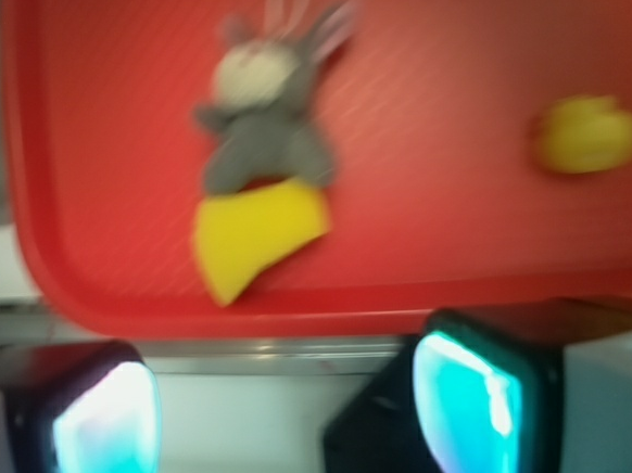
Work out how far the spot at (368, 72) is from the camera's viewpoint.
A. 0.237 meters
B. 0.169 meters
B.
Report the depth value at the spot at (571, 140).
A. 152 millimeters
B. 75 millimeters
A.
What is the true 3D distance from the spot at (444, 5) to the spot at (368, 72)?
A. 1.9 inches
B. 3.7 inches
A.
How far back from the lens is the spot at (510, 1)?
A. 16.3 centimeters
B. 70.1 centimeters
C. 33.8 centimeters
A.
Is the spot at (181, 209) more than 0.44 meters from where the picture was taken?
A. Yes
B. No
B.
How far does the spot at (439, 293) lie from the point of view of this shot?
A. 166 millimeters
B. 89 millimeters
A.
